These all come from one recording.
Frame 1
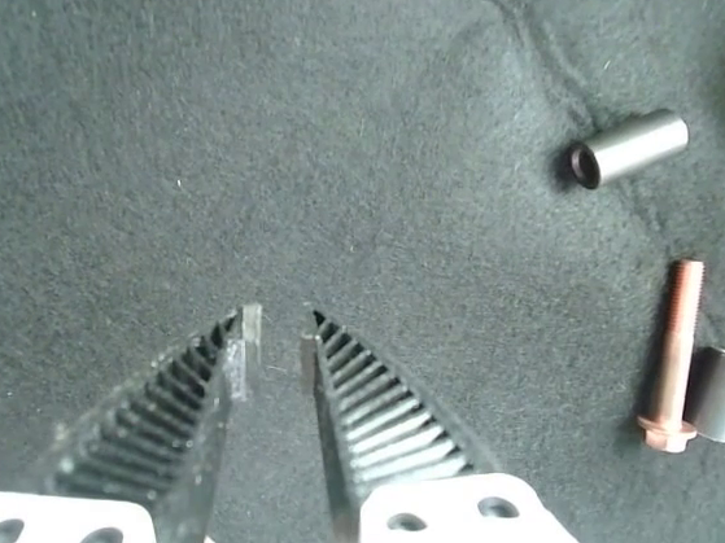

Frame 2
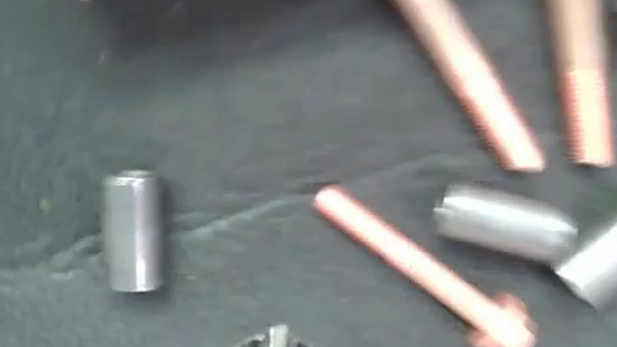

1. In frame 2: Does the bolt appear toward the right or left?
Right.
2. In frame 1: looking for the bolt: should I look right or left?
Right.
